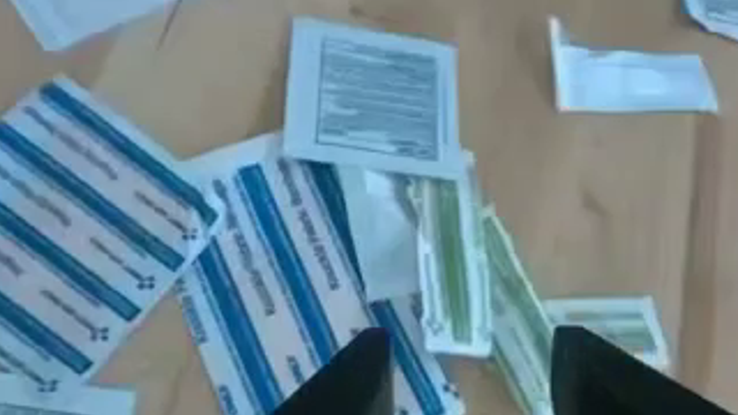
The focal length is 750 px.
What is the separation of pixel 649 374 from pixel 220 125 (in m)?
0.146

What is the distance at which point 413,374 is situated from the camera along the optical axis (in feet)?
0.630

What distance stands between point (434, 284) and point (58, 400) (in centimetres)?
9.5

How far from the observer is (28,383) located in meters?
0.173

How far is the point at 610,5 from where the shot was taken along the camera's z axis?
0.256 metres

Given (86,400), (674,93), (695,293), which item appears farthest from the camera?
(674,93)

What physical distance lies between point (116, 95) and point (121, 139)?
0.50 inches

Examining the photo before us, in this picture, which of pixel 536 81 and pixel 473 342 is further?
pixel 536 81

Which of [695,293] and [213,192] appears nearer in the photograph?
[213,192]

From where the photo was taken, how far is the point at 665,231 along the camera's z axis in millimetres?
228

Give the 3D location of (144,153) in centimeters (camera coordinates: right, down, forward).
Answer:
(-5.8, -1.4, 19.9)

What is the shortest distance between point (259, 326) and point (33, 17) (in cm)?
10.2

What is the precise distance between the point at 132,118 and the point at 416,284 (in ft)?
0.282

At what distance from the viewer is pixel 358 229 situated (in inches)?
8.01

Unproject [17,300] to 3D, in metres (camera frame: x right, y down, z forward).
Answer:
(-0.081, 0.022, 0.179)

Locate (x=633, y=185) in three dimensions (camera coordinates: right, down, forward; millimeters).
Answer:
(83, -7, 231)

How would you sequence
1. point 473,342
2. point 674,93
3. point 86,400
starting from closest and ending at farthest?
point 86,400 → point 473,342 → point 674,93

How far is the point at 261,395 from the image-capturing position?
0.183 metres

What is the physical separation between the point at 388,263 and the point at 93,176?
0.078 m

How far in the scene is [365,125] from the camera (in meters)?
0.215

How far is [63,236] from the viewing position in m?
0.187

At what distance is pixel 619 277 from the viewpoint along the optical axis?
218 mm
